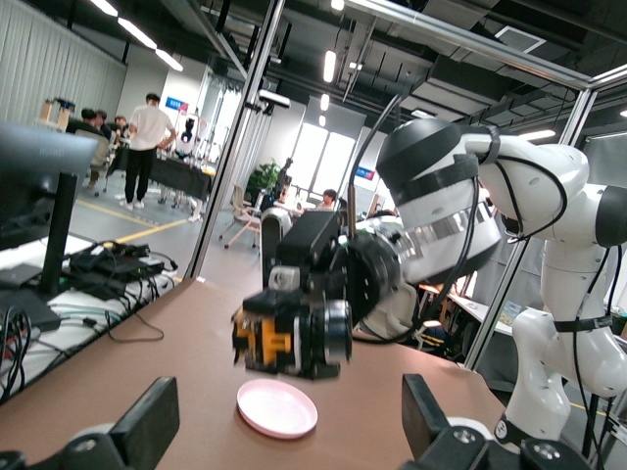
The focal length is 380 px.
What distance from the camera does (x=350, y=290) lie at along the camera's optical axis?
37.4 centimetres

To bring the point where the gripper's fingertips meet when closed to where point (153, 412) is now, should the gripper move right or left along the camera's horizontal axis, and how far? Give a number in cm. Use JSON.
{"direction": "left", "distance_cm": 4.5}

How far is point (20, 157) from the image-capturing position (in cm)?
88.4

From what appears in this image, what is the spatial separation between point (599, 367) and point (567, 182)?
1.432ft

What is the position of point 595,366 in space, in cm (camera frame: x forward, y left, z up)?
(72.4, -53.6, -24.5)

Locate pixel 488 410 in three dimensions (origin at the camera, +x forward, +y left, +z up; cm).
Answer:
(127.4, -58.1, -58.0)

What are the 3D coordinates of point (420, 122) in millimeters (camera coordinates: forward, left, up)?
(406, -112, 125)

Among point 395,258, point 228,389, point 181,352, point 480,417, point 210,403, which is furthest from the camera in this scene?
point 480,417

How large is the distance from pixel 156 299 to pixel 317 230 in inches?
43.08

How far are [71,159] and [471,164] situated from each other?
1.144 metres

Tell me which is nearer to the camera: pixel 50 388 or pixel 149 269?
pixel 50 388

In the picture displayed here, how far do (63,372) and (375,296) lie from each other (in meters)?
0.737

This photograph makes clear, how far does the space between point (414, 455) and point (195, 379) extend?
875 millimetres

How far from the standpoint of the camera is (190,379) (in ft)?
2.925

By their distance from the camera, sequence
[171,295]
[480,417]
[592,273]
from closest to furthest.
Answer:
[592,273]
[480,417]
[171,295]

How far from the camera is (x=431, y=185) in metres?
0.395

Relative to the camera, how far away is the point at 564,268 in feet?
2.332

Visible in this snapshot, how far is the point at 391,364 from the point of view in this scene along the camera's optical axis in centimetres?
138.6

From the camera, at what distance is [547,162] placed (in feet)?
1.636

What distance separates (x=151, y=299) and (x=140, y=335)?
0.266 metres

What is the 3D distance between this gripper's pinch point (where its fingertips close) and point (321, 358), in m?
0.133

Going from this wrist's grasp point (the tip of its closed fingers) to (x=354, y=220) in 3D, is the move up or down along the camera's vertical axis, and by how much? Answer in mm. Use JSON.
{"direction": "up", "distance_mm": 81}

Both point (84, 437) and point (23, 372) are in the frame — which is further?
point (23, 372)

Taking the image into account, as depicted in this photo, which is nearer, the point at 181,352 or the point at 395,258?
the point at 395,258

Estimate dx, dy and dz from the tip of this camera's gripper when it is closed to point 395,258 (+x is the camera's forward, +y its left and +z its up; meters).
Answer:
(0.209, -0.088, 0.043)

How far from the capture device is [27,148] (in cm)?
90.5

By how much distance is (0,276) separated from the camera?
40.05 inches
